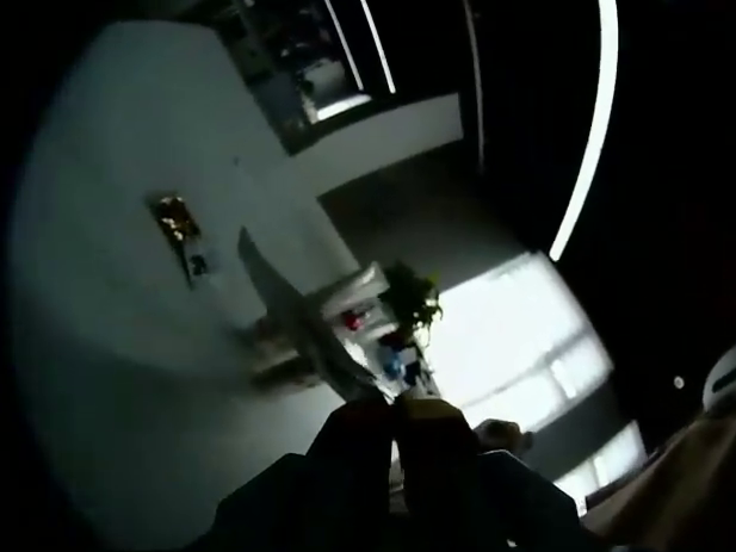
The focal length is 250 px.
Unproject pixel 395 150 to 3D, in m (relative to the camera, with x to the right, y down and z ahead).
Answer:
(0.302, -1.479, 2.710)

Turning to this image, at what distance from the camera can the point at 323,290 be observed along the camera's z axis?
0.260 m

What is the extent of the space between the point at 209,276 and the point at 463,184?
3421mm

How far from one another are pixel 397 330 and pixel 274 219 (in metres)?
0.794

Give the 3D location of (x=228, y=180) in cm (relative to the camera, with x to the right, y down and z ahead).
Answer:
(-26.1, -17.7, 39.3)

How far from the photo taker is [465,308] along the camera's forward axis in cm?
240.8

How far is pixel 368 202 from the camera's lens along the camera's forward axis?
3284mm

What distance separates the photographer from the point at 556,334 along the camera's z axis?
196.0cm

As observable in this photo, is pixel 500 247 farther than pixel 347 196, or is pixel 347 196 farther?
pixel 347 196

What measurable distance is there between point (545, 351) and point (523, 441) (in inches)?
92.52

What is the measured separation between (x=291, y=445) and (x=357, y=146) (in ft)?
9.269

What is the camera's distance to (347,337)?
311 mm

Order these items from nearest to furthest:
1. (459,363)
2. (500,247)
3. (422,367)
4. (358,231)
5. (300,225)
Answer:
(300,225) → (422,367) → (459,363) → (500,247) → (358,231)

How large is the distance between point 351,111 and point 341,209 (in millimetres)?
1320

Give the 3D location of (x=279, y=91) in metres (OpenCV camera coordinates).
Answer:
(-0.429, -0.864, 0.895)

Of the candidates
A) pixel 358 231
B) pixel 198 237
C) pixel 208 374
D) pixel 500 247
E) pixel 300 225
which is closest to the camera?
pixel 208 374

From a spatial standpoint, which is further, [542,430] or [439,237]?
[439,237]

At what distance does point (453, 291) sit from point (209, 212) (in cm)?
249.4

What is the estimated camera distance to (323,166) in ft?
8.660

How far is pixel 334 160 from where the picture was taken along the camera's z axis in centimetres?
262.0

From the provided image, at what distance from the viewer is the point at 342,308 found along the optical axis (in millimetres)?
284

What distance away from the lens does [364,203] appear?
3282 millimetres

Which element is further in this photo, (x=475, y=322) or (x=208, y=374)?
(x=475, y=322)
